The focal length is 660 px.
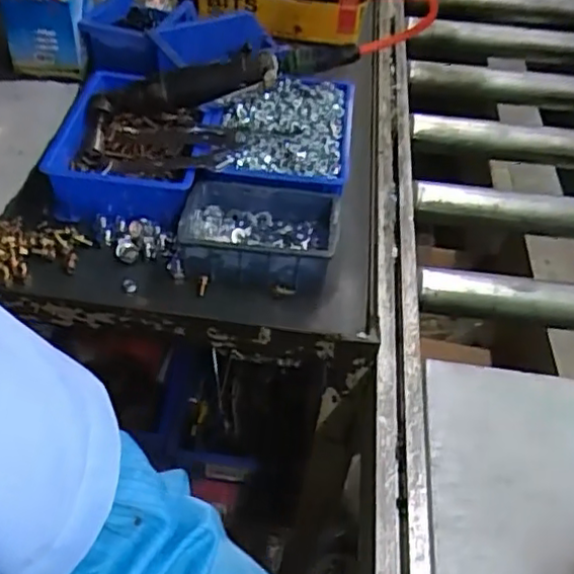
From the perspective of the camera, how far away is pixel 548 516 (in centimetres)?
49.2

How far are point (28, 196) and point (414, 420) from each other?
1.430 feet

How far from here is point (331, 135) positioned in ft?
2.33

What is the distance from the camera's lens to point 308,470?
2.811 ft

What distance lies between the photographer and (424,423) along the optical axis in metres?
0.55

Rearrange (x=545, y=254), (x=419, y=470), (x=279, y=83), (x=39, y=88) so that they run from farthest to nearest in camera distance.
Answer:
(x=545, y=254)
(x=39, y=88)
(x=279, y=83)
(x=419, y=470)

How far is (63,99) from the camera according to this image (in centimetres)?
84.9

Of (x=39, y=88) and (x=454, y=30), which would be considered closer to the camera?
(x=39, y=88)

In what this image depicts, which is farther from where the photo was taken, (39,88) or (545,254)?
(545,254)

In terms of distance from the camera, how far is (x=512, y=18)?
111.3 cm

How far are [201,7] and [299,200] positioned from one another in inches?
21.24

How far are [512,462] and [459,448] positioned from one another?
0.04 meters

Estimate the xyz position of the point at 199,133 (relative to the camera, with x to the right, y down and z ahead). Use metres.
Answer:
(-0.089, -0.157, 0.679)

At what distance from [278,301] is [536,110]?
2.120 feet

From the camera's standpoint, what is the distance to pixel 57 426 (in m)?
0.25

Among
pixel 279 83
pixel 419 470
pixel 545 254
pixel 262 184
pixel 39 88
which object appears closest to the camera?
pixel 419 470

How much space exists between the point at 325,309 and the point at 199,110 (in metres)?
0.27

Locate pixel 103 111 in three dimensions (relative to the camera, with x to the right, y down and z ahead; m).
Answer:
(-0.197, -0.188, 0.708)

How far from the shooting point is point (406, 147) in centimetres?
82.7

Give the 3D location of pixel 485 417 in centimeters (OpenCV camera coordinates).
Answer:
(16.3, 10.8, 55.3)

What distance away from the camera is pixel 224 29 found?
81.2cm

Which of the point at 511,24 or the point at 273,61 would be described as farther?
the point at 511,24

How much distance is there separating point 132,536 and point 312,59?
545 mm
